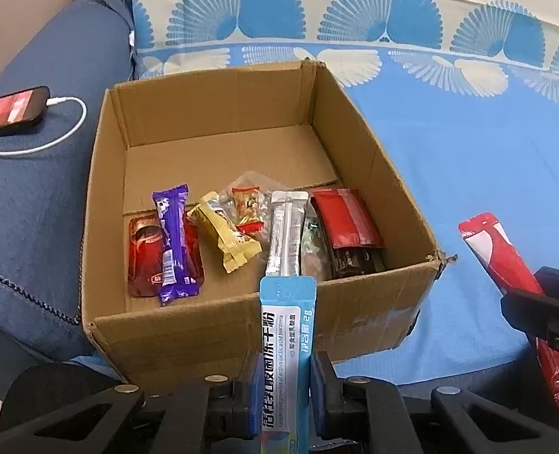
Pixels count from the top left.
What depth does the camera see the point at 385,438 at?
1. 0.069 meters
2. 0.036 meters
1
What depth does the camera see the point at 128,345 at?
1. 0.288 meters
2. 0.475 meters
3. 0.106 meters
4. 0.174 meters
1
What depth does the camera see the point at 558,68 at?
1. 0.394 meters
2. 1.765 meters
3. 0.834 meters
3
